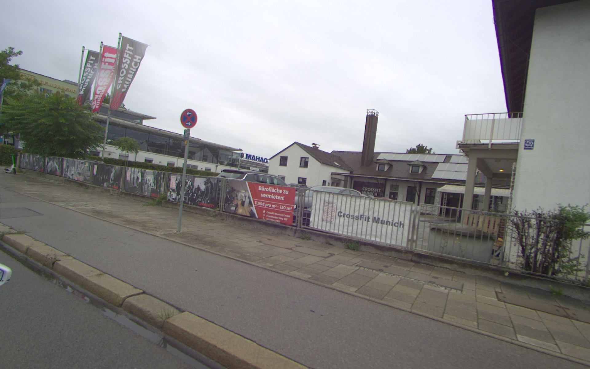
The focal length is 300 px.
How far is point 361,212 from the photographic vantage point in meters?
7.05

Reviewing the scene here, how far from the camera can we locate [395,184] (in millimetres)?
44185

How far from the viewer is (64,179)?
53.4 ft

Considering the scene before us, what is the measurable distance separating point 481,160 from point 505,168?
3.50 m

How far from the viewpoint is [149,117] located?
56.9m

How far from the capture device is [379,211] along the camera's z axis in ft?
22.3

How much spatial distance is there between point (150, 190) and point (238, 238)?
6138mm

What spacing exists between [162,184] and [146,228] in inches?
171

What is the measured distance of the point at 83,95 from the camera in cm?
1807

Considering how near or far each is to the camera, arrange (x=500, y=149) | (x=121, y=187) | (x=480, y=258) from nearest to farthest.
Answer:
(x=480, y=258) → (x=500, y=149) → (x=121, y=187)

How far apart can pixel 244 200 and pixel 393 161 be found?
4241cm

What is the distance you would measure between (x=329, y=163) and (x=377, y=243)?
3641 centimetres

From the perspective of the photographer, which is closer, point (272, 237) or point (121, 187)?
point (272, 237)

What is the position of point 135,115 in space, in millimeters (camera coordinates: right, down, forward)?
(-29471, -13553, 55506)

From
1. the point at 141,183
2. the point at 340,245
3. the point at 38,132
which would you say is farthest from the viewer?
the point at 38,132

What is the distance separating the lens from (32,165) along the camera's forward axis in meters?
18.5

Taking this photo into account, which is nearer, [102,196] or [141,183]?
[141,183]

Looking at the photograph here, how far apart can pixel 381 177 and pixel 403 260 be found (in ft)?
110

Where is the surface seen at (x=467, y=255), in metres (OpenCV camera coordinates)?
(3.40, 1.21, 6.01)

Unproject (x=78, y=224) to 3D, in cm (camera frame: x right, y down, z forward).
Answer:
(-500, 70, 697)

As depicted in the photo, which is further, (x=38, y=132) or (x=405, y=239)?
(x=38, y=132)

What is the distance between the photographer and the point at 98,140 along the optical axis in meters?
16.4

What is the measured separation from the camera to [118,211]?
9156 mm
